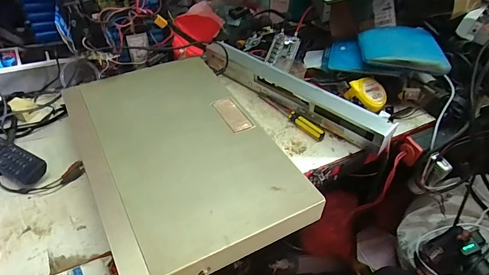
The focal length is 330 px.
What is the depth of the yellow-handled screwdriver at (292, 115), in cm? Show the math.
Edges: (259, 95), (323, 139)
Real size parallel to the image plane ≈ 14.5 cm
Size in the image = sqrt((323 - 259)^2 + (139 - 95)^2) = 78 px
Distance = focal length * real size / size in the image = 330 * 14.5 / 78 = 61.3 cm
